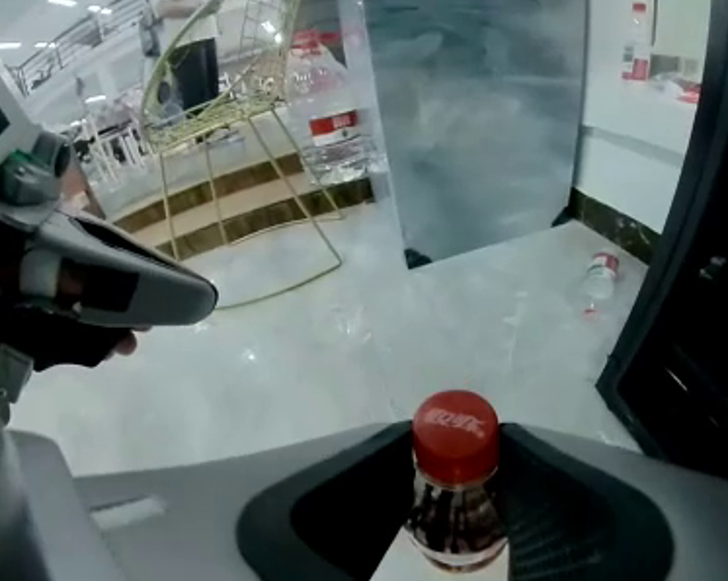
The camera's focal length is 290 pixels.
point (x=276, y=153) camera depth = 1399 mm
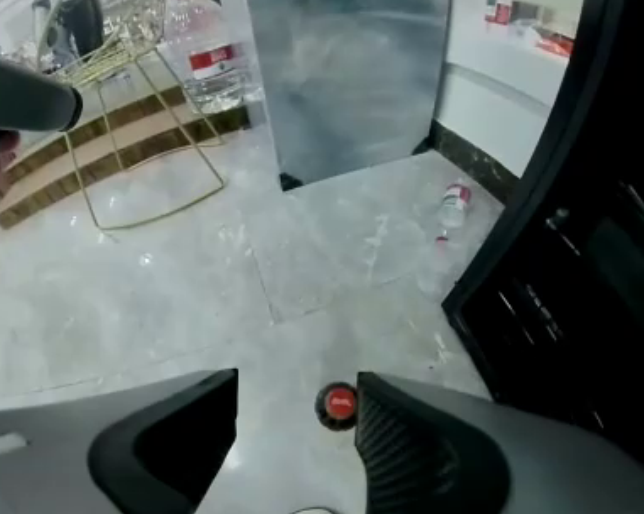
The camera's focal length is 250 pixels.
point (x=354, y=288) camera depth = 552 mm
